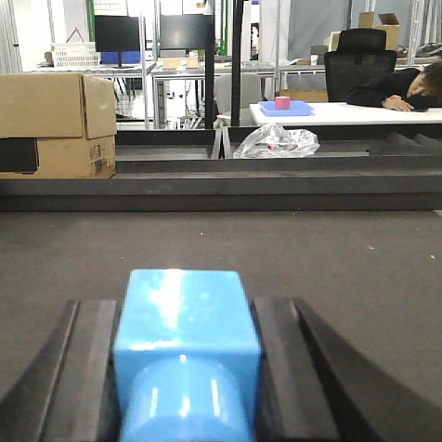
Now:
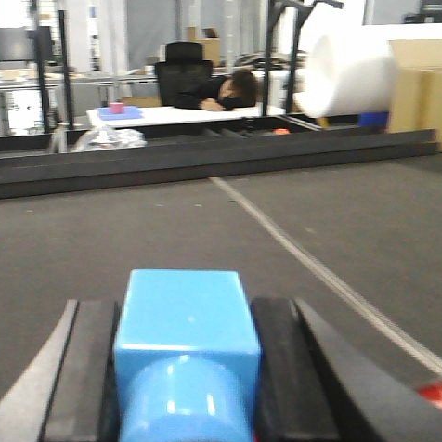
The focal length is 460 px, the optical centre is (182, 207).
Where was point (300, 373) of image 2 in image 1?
on the gripper
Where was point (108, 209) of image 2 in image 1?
[278, 241]
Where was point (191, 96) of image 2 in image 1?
[370, 91]
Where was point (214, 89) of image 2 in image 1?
[402, 84]
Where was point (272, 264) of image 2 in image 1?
out of view
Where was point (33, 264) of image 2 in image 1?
hidden
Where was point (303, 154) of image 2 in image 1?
out of view
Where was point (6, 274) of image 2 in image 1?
hidden
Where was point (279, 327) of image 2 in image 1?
on the gripper
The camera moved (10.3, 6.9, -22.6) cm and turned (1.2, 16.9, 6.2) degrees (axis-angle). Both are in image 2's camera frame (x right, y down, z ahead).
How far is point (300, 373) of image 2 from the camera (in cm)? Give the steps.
In image 1: it moves with the camera, so can't triangulate
Depth by eye ≈ 8.8 cm
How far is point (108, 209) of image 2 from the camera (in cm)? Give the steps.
In image 1: (278, 241)
Lens distortion: small
Corrected for the turn = (278, 241) rotated by (-1.2, -16.9, -6.2) degrees = (145, 247)
Shift in y = 247 − 209 = 38 px
Pixels from centre = 247 − 207 = 40 px
Depth = (focal length × move down − pixels from centre × move ahead) / shift = (460 × 6.9 − 40 × (-22.6)) / 38 = (3174 − (-904)) / 38 = 4078 / 38 = 107.3 cm
